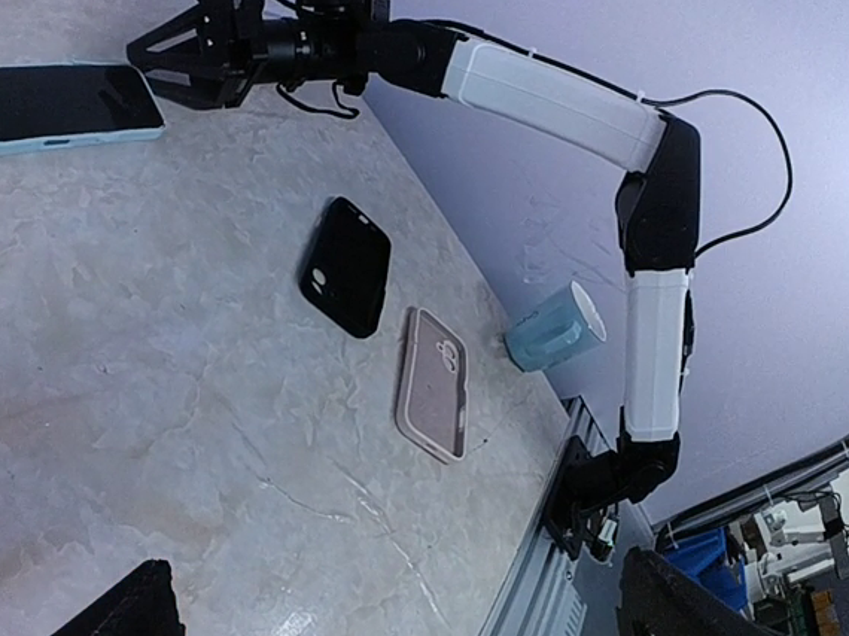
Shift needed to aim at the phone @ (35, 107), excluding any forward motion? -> 23.1 cm left, 10.1 cm up
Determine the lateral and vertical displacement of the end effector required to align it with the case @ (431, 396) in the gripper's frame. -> 3.5 cm right, 16.9 cm down
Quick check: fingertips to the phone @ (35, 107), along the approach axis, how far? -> roughly 24.0 cm
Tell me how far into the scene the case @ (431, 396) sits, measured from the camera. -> roughly 46.4 cm
